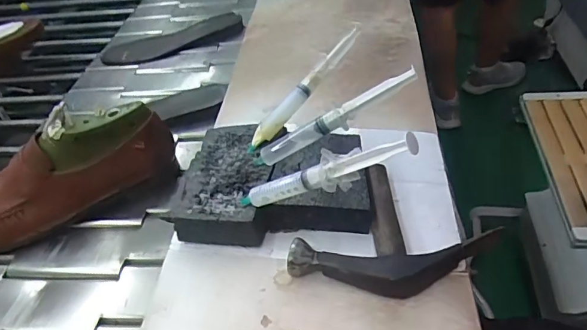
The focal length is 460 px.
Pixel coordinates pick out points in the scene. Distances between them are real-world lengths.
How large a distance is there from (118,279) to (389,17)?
1.679 ft

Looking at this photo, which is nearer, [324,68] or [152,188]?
[324,68]

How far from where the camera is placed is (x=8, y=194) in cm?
48.2

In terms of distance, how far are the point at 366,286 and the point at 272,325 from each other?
0.249ft

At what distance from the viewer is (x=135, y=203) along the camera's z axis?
0.532 meters

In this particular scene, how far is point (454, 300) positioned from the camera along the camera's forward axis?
1.121 feet

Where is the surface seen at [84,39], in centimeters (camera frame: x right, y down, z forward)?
(-40.9, -24.6, 90.8)

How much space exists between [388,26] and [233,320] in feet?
1.559

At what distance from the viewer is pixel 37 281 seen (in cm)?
47.2

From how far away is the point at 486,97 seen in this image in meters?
1.760

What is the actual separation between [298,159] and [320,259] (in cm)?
10.0

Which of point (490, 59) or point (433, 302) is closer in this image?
point (433, 302)

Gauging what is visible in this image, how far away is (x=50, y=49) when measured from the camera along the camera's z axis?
0.912 meters

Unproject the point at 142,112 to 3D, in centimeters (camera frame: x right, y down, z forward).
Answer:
(-16.4, -5.8, 50.4)

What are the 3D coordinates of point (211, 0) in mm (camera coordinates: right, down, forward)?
(-183, -366, 1017)

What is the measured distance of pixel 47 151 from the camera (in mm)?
480

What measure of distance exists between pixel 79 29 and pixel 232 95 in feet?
1.842

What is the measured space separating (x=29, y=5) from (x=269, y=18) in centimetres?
72.7

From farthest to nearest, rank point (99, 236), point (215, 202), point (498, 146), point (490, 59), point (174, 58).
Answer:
1. point (490, 59)
2. point (498, 146)
3. point (174, 58)
4. point (99, 236)
5. point (215, 202)

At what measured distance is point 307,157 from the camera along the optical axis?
16.62 inches

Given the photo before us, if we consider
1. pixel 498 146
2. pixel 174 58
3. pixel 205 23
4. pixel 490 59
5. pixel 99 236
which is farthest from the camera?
pixel 490 59

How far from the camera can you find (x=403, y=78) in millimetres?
364

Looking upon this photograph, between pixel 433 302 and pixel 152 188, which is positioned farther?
pixel 152 188
